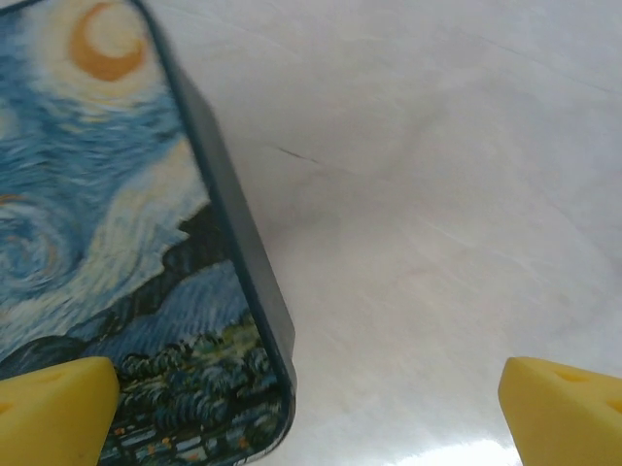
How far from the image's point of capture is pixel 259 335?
0.092 metres

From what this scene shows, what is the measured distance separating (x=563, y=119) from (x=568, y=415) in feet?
0.477

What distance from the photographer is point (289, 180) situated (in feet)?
0.554

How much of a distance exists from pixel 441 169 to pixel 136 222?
0.129 m

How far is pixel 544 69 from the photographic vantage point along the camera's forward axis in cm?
16.9

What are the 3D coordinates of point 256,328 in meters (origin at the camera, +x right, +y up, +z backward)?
(-0.012, -0.023, -0.092)

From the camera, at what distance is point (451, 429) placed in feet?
0.550

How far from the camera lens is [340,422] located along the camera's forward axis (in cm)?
16.8

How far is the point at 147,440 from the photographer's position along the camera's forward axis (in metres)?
0.094

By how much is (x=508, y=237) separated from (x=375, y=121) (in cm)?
7.8

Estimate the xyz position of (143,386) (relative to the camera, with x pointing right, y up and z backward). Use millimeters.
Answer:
(-40, -38, -94)

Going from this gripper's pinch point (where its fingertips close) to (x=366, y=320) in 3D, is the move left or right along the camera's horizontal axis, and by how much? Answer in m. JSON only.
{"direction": "right", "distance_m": 0.026}

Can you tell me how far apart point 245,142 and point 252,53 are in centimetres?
4.0

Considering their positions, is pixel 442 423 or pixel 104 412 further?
pixel 442 423

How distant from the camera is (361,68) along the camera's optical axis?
16.9 cm

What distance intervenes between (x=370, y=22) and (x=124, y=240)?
0.469 feet

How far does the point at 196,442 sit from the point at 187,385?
0.014m

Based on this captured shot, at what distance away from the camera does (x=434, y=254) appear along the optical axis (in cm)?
16.8

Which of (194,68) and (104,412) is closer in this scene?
(104,412)

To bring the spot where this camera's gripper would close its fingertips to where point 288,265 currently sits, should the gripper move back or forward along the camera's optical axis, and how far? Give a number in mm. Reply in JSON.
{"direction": "forward", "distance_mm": 76}

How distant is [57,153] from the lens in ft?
0.309

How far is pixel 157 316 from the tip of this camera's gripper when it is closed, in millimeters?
40

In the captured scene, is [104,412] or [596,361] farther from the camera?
[596,361]

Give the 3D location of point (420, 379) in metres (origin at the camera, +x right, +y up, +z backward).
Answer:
(0.051, -0.064, -0.168)

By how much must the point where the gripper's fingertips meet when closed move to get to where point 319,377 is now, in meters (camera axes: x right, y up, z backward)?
(0.005, -0.028, -0.075)
